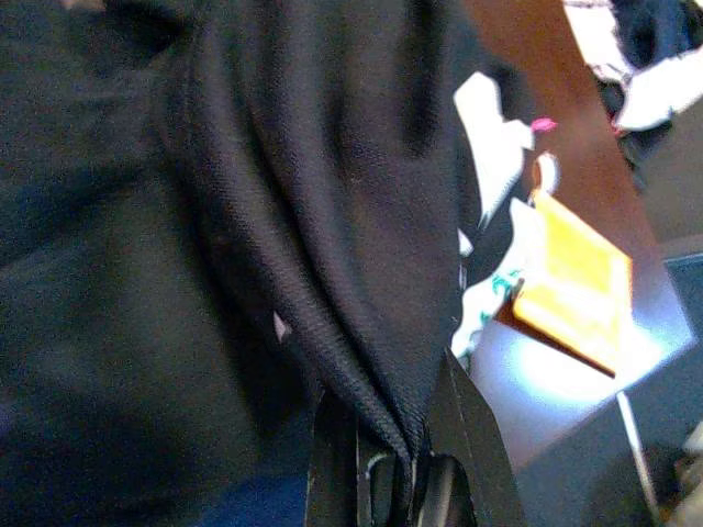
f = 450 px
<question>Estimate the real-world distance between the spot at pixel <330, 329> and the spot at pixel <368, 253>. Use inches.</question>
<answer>about 0.7 inches</answer>
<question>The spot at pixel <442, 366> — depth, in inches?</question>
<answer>about 3.2 inches</answer>
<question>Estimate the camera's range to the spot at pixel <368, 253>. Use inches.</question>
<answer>about 3.3 inches</answer>
